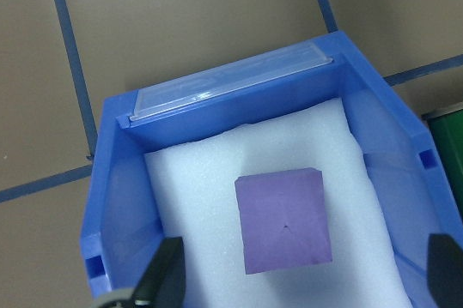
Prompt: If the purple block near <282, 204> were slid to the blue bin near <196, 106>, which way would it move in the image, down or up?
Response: Up

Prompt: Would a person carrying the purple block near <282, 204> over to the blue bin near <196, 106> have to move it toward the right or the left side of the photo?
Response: Left

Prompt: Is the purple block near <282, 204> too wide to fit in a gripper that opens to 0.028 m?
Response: Yes

